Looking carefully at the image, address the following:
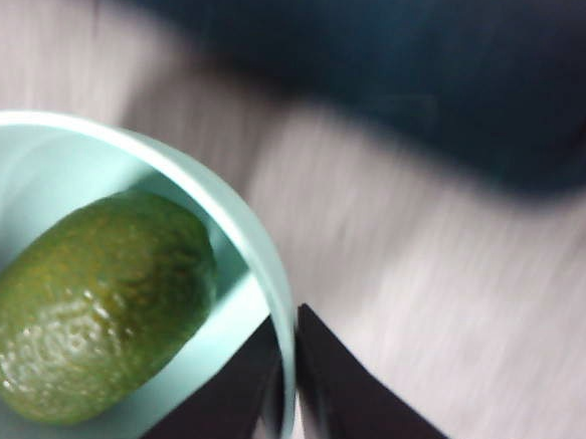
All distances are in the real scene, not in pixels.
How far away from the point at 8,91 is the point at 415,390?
0.660 ft

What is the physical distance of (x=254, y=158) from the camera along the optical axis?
0.557ft

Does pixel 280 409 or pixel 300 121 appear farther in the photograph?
pixel 300 121

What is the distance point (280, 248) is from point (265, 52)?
72 mm

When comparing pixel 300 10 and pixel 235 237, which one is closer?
pixel 235 237

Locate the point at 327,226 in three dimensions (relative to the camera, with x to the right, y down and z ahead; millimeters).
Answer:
(13, 3, 171)

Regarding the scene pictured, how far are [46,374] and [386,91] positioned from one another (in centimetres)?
12.9

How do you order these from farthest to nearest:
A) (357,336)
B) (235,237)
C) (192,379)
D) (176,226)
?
(357,336), (192,379), (176,226), (235,237)

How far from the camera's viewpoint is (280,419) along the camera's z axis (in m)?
0.102

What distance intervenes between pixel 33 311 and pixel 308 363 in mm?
69

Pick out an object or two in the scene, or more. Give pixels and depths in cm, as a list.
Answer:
- avocado (90, 303): 11.1 cm

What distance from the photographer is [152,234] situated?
4.87 inches

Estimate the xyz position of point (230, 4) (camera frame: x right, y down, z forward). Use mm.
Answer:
(-21, -74, 155)

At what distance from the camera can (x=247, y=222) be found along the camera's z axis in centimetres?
12.3

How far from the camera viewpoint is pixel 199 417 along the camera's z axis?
0.072 meters

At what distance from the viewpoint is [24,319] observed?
0.367ft

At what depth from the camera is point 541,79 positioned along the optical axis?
143 millimetres

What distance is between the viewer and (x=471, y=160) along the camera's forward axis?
0.152 m
